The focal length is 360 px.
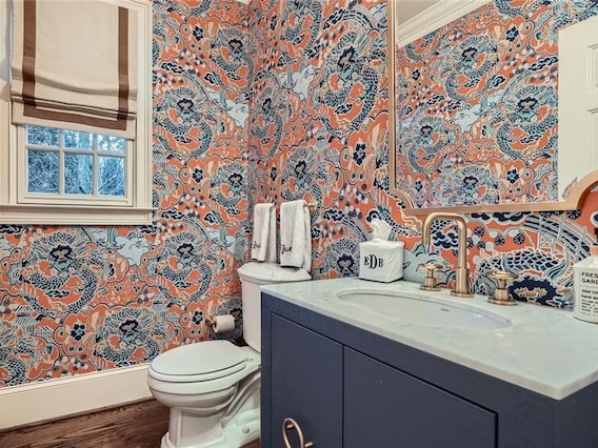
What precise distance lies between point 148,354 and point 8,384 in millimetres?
649

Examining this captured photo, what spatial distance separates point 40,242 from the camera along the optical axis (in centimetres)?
178

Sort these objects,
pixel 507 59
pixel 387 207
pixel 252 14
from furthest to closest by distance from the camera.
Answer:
pixel 252 14 → pixel 387 207 → pixel 507 59

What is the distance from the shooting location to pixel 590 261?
2.64ft

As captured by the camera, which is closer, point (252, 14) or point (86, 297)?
point (86, 297)

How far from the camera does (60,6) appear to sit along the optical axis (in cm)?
179

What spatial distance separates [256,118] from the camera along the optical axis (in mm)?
2282

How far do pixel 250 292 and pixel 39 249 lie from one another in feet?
3.58

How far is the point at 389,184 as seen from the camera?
4.55ft

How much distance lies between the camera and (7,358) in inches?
67.6

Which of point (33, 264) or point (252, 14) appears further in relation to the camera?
point (252, 14)

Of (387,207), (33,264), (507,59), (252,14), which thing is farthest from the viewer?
(252,14)

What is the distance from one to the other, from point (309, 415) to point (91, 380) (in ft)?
4.96

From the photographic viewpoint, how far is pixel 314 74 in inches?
69.5

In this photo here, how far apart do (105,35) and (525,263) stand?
2.22 meters

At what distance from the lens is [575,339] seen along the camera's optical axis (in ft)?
2.23

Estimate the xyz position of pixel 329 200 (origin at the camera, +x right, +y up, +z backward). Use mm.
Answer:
(140, 112, -1684)

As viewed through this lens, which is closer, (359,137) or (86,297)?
(359,137)

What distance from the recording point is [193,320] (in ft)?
7.11

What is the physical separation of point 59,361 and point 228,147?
152 cm

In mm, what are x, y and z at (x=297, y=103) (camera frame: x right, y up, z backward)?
(-10, 637, -1886)

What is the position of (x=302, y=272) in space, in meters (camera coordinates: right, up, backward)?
(0.02, -0.24, -1.73)

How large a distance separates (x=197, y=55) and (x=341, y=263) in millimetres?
1579
